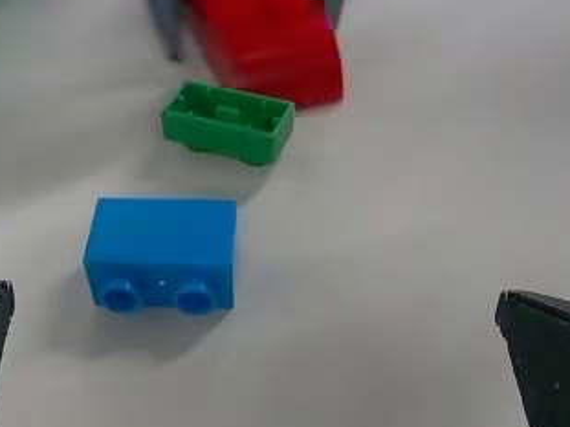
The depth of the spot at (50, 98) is 21.7 centimetres.
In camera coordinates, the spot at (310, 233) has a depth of 17.7 centimetres.
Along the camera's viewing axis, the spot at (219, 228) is 15.9 centimetres out.
